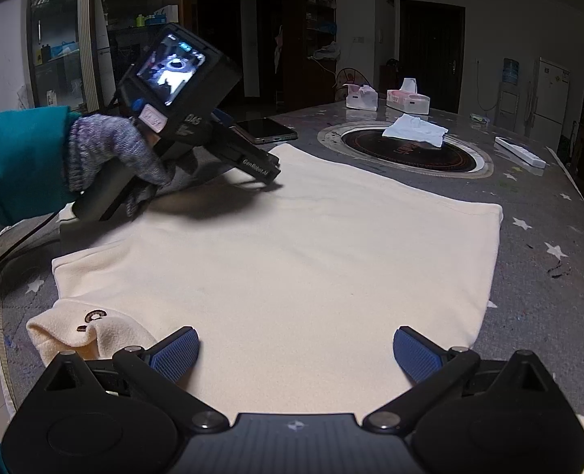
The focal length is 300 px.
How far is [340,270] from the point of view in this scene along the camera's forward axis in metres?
0.190

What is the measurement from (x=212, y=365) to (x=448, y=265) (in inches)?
6.42

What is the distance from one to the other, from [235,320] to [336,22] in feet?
15.092

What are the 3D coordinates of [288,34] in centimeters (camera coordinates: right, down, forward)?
(-4.9, -261.4, 322.3)

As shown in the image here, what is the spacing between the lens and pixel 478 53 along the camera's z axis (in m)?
3.225

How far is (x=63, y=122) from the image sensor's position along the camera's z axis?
0.175 m

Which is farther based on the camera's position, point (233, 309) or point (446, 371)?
point (233, 309)

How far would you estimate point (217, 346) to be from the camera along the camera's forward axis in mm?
140

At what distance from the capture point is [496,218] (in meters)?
0.227

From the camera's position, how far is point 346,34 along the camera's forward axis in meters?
3.498

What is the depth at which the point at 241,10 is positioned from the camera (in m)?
3.928

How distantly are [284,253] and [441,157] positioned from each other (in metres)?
0.361

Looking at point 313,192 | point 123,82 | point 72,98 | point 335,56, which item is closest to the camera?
point 123,82

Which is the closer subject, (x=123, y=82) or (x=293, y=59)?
(x=123, y=82)

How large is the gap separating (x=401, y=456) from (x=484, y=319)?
0.153 m

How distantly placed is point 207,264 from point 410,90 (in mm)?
816

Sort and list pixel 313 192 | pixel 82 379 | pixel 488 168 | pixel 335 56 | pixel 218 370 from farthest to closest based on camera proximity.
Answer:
pixel 335 56 → pixel 488 168 → pixel 313 192 → pixel 218 370 → pixel 82 379

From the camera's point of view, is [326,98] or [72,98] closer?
[72,98]

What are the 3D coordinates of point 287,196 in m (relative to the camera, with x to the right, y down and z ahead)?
(-0.004, -0.038, 0.278)

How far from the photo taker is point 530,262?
0.200 meters

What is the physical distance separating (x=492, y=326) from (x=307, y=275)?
12.4 centimetres

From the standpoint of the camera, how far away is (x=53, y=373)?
59mm

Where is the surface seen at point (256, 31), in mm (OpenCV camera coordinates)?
(-579, -3385, 4064)
